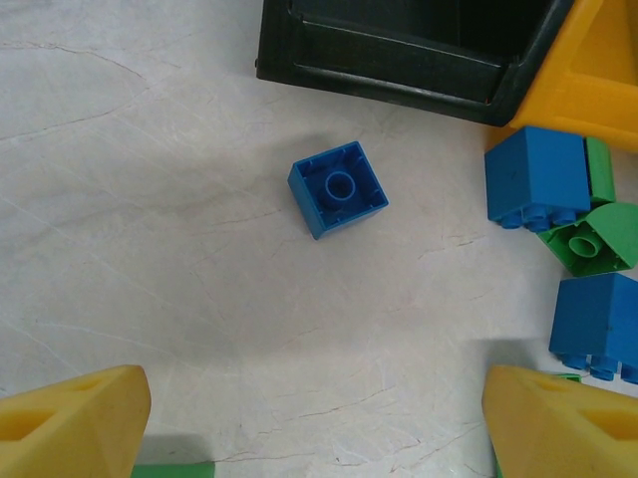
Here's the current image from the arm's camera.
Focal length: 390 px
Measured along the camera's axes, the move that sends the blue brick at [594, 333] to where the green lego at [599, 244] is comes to 1.1cm to the right, 4.0cm up and 1.2cm forward.
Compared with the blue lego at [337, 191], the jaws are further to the left in the image.
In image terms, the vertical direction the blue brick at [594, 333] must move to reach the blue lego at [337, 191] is up.
